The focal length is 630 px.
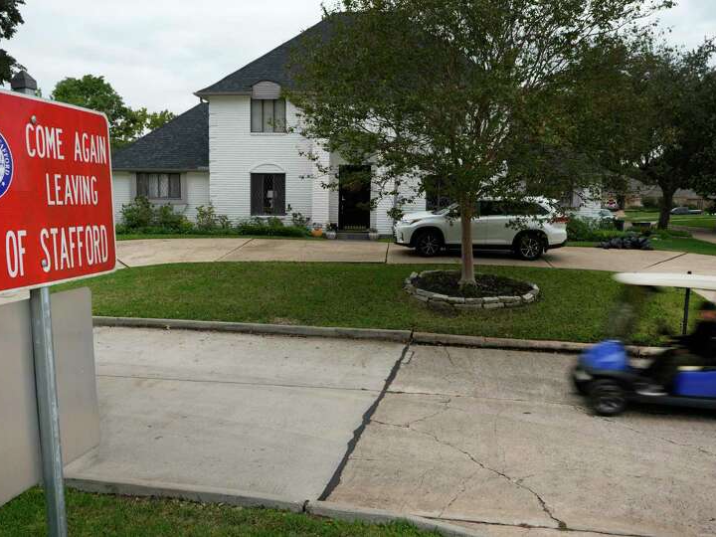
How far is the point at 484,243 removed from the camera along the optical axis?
59.4 feet

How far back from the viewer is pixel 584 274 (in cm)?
1473

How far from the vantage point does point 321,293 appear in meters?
12.8

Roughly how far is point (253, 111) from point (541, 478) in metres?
21.6

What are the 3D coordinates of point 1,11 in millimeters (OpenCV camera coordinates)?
(-12730, -9179, 22058)

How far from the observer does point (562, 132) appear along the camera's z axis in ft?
34.0

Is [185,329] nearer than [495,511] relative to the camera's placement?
No

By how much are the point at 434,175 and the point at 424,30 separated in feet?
8.40

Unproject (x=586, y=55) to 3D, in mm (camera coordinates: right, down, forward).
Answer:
(3968, -3713, 11077)

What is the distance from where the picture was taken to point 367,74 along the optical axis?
11331mm

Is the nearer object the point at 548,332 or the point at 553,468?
the point at 553,468

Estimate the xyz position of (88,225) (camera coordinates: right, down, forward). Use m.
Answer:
(-1.12, -0.18, 2.58)

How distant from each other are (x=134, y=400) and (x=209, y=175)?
1932cm

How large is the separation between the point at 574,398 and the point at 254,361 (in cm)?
433

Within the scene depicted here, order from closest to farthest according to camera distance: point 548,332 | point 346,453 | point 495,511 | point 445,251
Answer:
point 495,511 < point 346,453 < point 548,332 < point 445,251

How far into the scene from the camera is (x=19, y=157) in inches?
86.7

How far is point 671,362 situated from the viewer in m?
6.95

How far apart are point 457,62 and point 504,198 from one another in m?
2.63

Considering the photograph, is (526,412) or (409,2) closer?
(526,412)

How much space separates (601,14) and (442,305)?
571cm

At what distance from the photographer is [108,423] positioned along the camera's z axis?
255 inches

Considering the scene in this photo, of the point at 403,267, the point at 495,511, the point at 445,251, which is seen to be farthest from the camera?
the point at 445,251

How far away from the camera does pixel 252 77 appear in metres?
24.9
